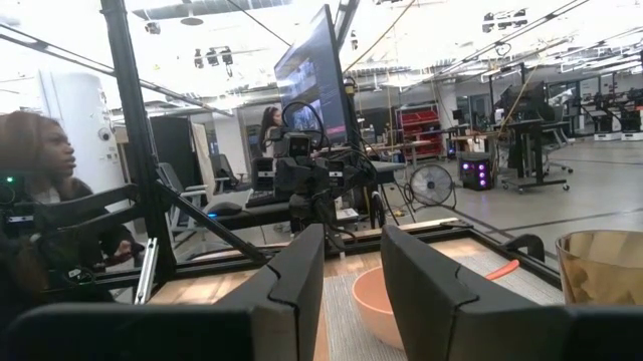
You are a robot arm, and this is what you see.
In the depth comparison of the point at (373, 94) and the point at (144, 141), the closer one is the point at (144, 141).
The camera's distance to the point at (530, 165) comes out to 3.8 m.
Looking through the camera, the point at (462, 26) is about 4.6 m away.
The depth of the point at (263, 45) exceeds that of the point at (477, 319) by 4.5 m.
The 3D distance between the point at (613, 341) and the point at (530, 165) comes to 4.5 m.
The straight-line distance between the point at (144, 141) and the point at (477, 319) is 0.7 m.
A string stretched from the point at (462, 26) to the point at (263, 45) would measure 2.8 m.
